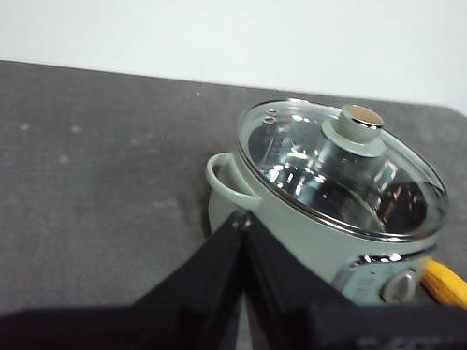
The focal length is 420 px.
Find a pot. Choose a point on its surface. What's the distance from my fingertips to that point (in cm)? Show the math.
Where the fingertips would meet: at (241, 224), depth ~ 13.3 cm
Pot: at (350, 199), depth ~ 55.6 cm
Ahead = object depth - fingertip depth = 55.6 - 13.3 = 42.3 cm
Right of the fingertips ~ 14.2 cm
Down from the fingertips ~ 5.3 cm
Straight-line distance = sqrt(ahead**2 + right**2 + down**2) = sqrt(42.3**2 + 14.2**2 + 5.3**2) = 44.9 cm
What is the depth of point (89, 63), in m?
0.77
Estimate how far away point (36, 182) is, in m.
0.49
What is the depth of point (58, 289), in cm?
39.2
